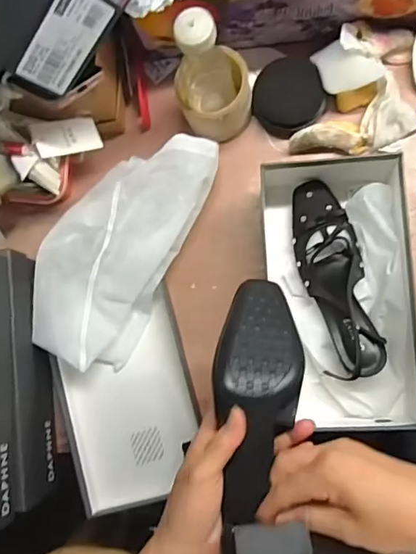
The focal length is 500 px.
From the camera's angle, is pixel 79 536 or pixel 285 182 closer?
pixel 285 182

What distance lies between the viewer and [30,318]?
61.1 cm

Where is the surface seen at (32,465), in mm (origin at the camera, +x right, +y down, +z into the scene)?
(-205, 221, 585)

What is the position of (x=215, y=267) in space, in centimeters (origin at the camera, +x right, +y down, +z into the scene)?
(1.0, -1.2, 64.8)

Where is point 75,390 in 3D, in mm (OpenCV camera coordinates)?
(-168, 144, 635)

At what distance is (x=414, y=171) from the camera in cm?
62.2

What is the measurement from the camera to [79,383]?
2.090 ft

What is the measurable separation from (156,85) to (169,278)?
0.27 metres

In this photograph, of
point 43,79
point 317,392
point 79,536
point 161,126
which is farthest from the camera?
point 79,536

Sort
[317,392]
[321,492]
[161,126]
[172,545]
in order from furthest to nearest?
[161,126] > [317,392] > [172,545] > [321,492]

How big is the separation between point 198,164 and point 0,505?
430 mm

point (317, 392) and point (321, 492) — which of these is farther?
point (317, 392)

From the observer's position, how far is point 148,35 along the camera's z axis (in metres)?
0.65

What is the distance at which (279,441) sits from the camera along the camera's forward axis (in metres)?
0.41

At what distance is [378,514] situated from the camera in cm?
31.8

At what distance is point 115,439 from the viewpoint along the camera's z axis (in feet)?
2.08

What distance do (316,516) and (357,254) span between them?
31.0 centimetres

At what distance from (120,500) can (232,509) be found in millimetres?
281

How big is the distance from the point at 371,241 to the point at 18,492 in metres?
0.49

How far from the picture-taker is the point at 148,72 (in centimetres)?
68.5

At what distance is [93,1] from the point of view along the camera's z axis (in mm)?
461

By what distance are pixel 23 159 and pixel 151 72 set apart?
0.22m

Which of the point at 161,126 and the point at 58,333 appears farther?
the point at 161,126
